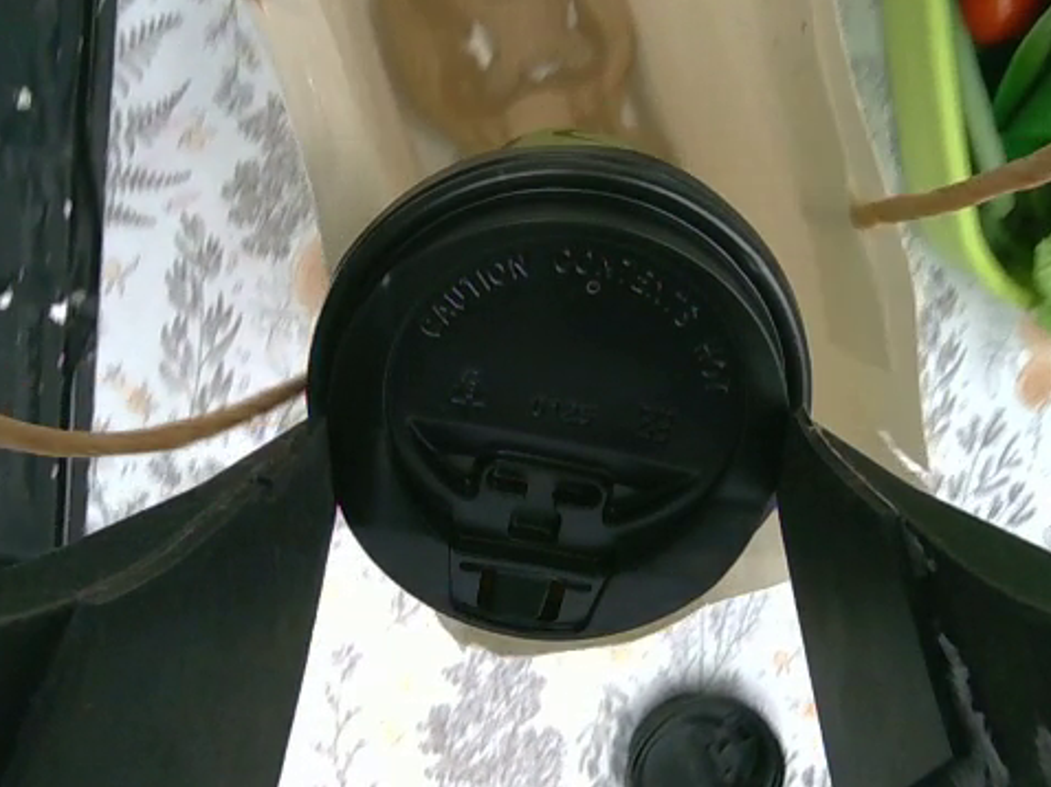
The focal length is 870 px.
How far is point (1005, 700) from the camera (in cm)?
7.1
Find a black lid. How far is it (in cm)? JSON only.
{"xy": [706, 768], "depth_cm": 48.4}
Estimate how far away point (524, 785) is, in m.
0.478
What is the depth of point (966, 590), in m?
0.079
